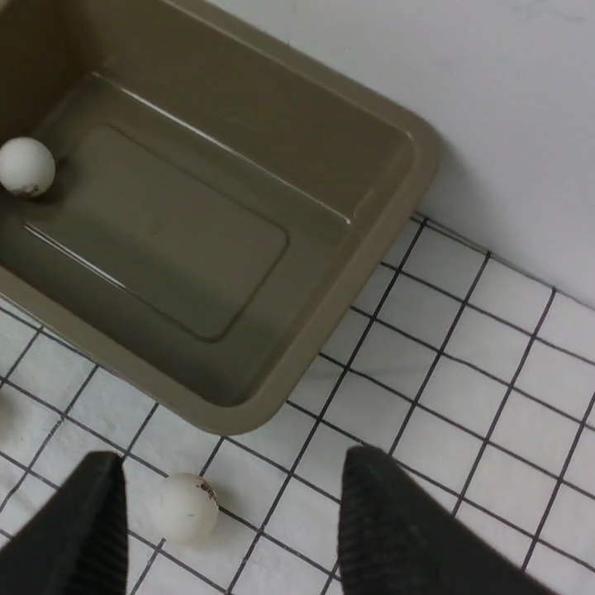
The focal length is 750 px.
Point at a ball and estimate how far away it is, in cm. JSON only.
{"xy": [24, 164], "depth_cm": 51.6}
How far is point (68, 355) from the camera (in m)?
0.494
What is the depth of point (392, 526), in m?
0.091
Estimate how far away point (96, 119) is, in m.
0.564
